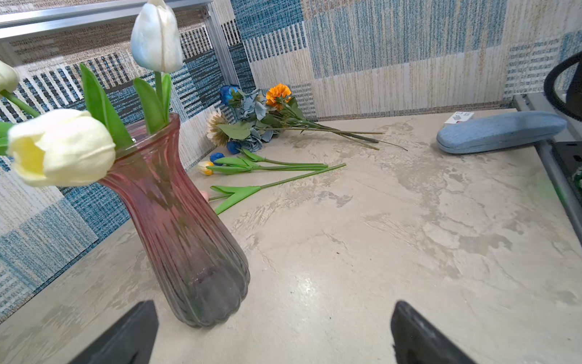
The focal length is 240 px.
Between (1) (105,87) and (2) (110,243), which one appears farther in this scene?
(1) (105,87)

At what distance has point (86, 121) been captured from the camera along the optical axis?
0.374ft

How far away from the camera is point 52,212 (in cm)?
44.8

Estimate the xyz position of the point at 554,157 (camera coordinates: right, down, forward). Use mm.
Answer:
(370, -34, 377)

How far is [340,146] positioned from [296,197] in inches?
7.25

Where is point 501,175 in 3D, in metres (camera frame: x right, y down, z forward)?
(0.297, -0.009, 0.372)

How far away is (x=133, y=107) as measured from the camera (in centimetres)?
57.0

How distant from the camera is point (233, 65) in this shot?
31.52 inches

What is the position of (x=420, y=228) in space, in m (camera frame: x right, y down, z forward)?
(0.165, 0.056, 0.330)

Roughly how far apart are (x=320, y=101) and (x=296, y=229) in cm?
47.5

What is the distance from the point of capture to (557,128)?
0.390 metres

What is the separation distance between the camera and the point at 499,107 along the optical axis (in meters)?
0.568

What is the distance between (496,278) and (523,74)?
0.470 metres

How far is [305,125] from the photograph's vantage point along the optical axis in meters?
0.626

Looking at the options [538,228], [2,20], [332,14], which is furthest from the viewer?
[332,14]

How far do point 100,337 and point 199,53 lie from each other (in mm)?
809

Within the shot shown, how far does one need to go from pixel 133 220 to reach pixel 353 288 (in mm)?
243

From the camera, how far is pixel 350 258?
317 mm

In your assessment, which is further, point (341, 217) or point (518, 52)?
point (518, 52)

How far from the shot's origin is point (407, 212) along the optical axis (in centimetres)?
35.7

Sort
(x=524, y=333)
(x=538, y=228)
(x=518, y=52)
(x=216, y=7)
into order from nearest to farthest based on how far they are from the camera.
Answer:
(x=524, y=333)
(x=538, y=228)
(x=518, y=52)
(x=216, y=7)

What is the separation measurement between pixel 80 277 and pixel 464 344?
555mm

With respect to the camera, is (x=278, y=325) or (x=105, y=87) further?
(x=105, y=87)
